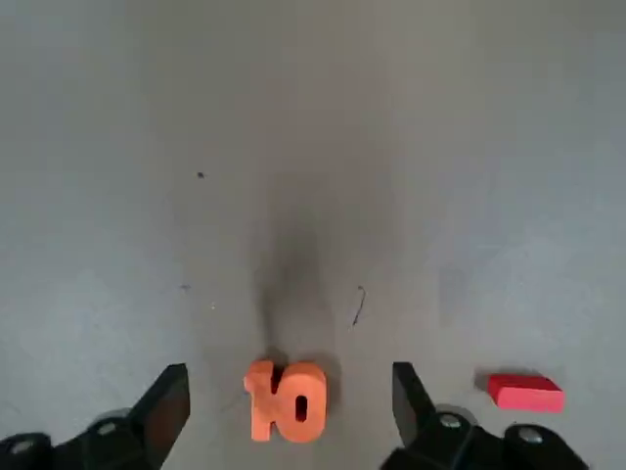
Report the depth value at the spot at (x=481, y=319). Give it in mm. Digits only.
185
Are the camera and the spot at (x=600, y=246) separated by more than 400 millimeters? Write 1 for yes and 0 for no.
0
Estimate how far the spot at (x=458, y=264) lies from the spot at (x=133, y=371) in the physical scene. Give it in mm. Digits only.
171
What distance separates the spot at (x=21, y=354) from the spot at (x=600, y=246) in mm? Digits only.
291
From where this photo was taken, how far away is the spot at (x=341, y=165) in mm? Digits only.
174
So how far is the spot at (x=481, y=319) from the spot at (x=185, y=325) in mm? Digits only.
146
